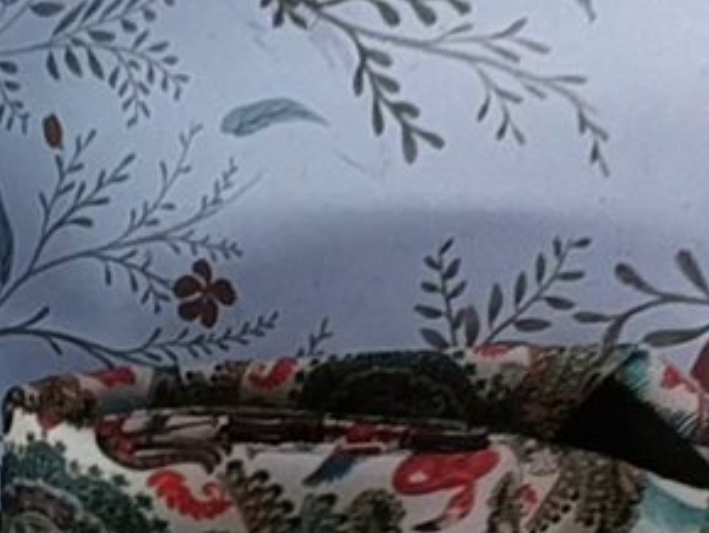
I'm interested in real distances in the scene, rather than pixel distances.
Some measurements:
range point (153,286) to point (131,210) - 2 centimetres.
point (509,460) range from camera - 10 centimetres.
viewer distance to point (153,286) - 18 centimetres.
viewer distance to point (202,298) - 17 centimetres.
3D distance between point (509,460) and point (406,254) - 6 centimetres.
